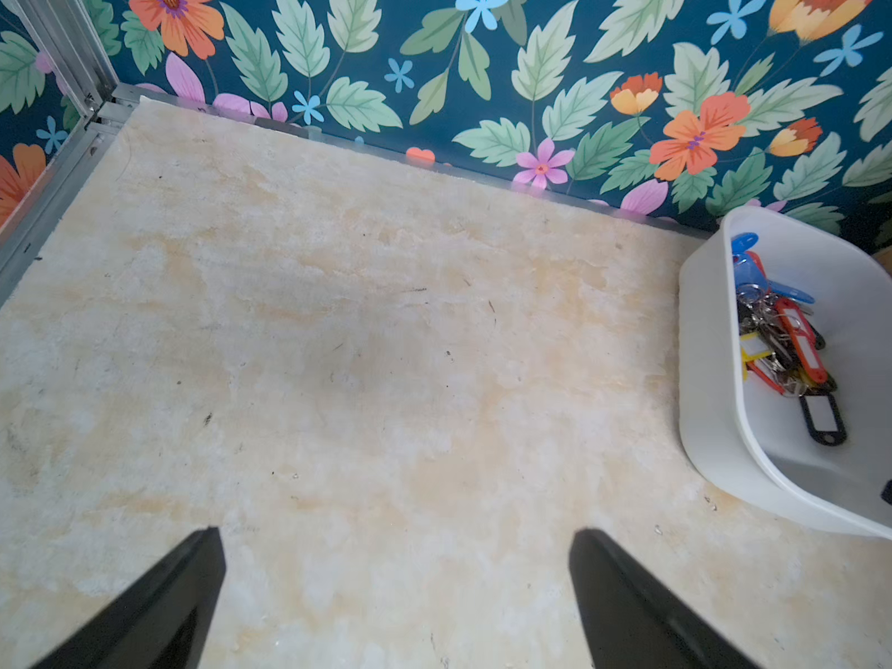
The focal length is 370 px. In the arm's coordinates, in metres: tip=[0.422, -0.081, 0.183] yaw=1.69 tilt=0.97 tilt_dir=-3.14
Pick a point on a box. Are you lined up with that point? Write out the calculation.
Box: pixel (708, 405)
Where the gripper would land, going straight down: (366, 548)
Offset right in the picture ≈ 0.242 m
Offset up in the picture ≈ 0.086 m
Picture right, in the arm's axes = (cos(yaw), sin(yaw)) = (cos(1.69), sin(1.69)) = (-0.119, 0.993)
Picture up, in the arm's axes = (-sin(yaw), cos(yaw)) = (-0.993, -0.119)
Move = offset right × picture right + offset up × picture up = 0.242 × (-0.119, 0.993) + 0.086 × (-0.993, -0.119) = (-0.114, 0.230) m
Goal = tip + move = (0.422, -0.081) + (-0.114, 0.230) = (0.308, 0.149) m
Length of the move = √((-0.114)² + 0.230²) = 0.257 m
Lined up (within 0.02 m)? 0.257 ≥ 0.02, so no
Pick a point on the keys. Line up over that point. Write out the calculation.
Keys: pixel (778, 348)
Where the gripper would land, going straight down: (366, 548)
Offset right in the picture ≈ 0.374 m
Offset up in the picture ≈ 0.154 m
Picture right, in the arm's axes = (cos(yaw), sin(yaw)) = (cos(1.69), sin(1.69)) = (-0.119, 0.993)
Picture up, in the arm's axes = (-sin(yaw), cos(yaw)) = (-0.993, -0.119)
Move = offset right × picture right + offset up × picture up = 0.374 × (-0.119, 0.993) + 0.154 × (-0.993, -0.119) = (-0.197, 0.353) m
Goal = tip + move = (0.422, -0.081) + (-0.197, 0.353) = (0.225, 0.272) m
Length of the move = √((-0.197)² + 0.353²) = 0.404 m
Lined up to begin with (within 0.02 m)? 0.404 ≥ 0.02, so no
